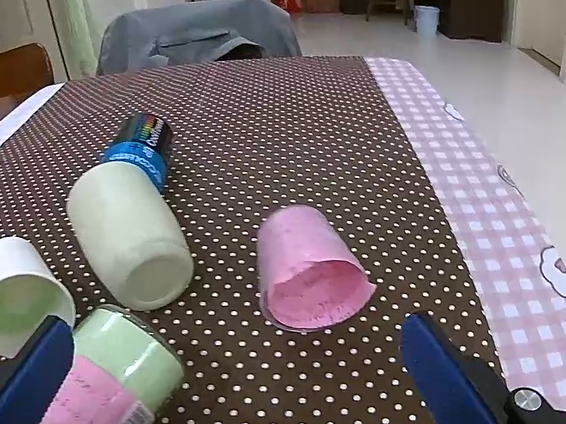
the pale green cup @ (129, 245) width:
7.2 centimetres
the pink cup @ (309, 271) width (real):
6.4 centimetres
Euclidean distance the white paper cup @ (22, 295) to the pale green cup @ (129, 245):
9.5 centimetres
